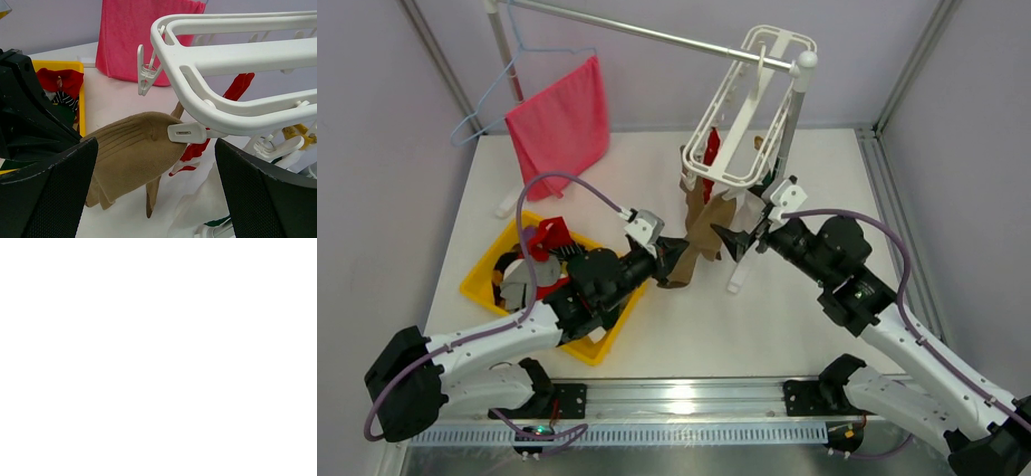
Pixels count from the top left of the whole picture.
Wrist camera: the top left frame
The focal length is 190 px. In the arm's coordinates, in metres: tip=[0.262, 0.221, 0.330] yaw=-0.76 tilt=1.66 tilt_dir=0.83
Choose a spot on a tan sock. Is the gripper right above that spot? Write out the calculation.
Tan sock: at (134, 154)
Where the gripper would land: (155, 142)
Offset right in the picture ≈ -0.012 m
Offset up in the picture ≈ 0.029 m (as if seen from straight overhead; perspective puts the point's pixel below the landing spot)
Picture right, in the arm's axes = (cos(yaw), sin(yaw)) = (cos(-0.76), sin(-0.76)) = (0.725, -0.689)
Picture up, in the arm's axes = (-sin(yaw), cos(yaw)) = (0.689, 0.725)
Move = offset right · picture right + offset up · picture up = -0.012 · (0.725, -0.689) + 0.029 · (0.689, 0.725) = (0.011, 0.029) m
Goal = tip + move = (0.262, 0.221) + (0.011, 0.029) = (0.273, 0.250) m
Length of the move = √(0.011² + 0.029²) = 0.031 m
Lined up (within 0.02 m)? 0.031 ≥ 0.02, so no
